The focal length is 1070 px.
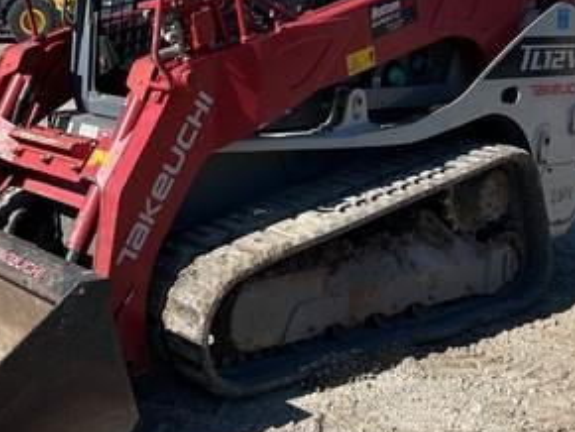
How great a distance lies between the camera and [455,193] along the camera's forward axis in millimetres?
5173

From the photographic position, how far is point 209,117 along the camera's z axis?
13.4 feet

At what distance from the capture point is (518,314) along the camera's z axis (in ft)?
17.8

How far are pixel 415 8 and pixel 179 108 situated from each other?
4.93 ft

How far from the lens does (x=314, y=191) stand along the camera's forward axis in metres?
4.65

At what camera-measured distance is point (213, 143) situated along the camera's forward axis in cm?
415

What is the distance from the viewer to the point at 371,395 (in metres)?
4.37

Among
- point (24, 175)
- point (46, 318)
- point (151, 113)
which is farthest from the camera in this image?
point (24, 175)

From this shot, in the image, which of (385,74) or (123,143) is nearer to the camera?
(123,143)

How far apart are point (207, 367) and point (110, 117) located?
144 cm

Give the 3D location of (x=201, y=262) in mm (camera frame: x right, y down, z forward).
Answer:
(-324, 174, 4009)

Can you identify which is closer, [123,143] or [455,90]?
[123,143]

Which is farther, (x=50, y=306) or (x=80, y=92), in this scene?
(x=80, y=92)

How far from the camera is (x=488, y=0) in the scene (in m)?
5.41

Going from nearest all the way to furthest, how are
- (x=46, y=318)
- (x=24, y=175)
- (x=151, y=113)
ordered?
(x=46, y=318) → (x=151, y=113) → (x=24, y=175)

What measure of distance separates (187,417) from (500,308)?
1912mm

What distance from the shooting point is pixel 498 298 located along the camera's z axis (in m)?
5.45

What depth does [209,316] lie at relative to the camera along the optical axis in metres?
3.83

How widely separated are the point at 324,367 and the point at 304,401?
0.24 meters

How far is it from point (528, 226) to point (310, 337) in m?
1.56

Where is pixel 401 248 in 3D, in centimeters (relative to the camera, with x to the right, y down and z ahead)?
(51, 14, 494)

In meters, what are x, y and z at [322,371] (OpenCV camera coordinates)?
(0.14, 0.63, 4.46)

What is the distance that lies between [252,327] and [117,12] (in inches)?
70.4
